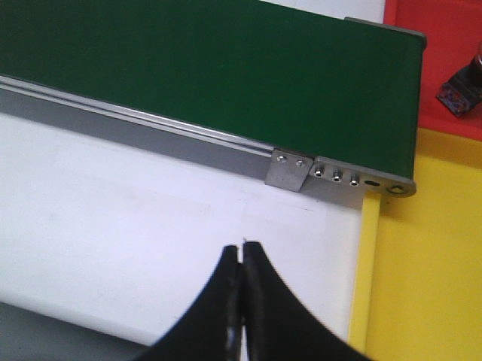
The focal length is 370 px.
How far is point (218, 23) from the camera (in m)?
0.343
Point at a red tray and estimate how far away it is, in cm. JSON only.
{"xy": [450, 22], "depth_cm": 45.2}
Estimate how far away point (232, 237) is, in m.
0.334
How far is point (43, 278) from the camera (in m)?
0.312
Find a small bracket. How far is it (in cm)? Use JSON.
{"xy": [290, 167], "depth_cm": 31.1}
